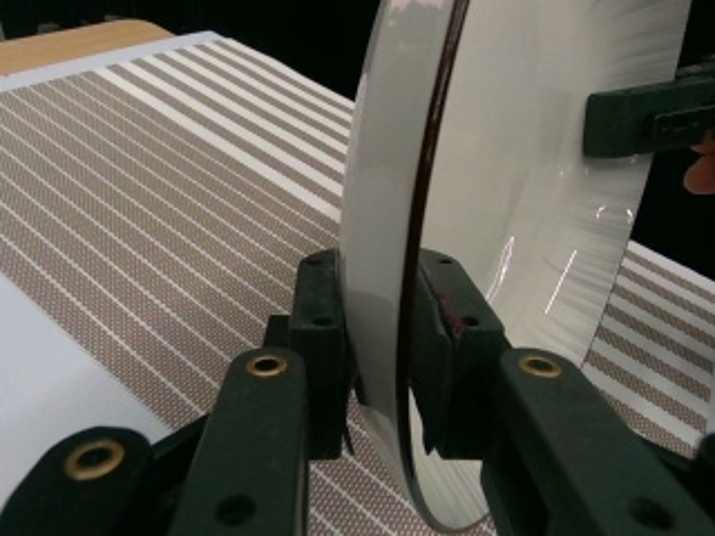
Is it the point at (117, 146) or the point at (300, 85) that's closer to the camera? The point at (117, 146).
Please give distance of the point at (575, 342) from the point at (300, 85). A rough figure will do. ~310 mm.
How far does the point at (264, 396) sit from the point at (452, 383)? A rough figure will do. ~29 mm.
please estimate depth for the point at (101, 255)
A rough figure will do. ~233 mm.
Depth comparison between the point at (575, 342) and the point at (264, 396): which is farther? The point at (575, 342).
How far would I have to move to get from the point at (101, 255) to the point at (117, 146) in a straight line? A rough figure will do. ~98 mm.
Say whether the point at (452, 383) is located less than 200 mm from the camera that shot this. Answer yes or no. Yes.
what is distance of the point at (380, 389) to the camera
A rough figure will do. ~76 mm.
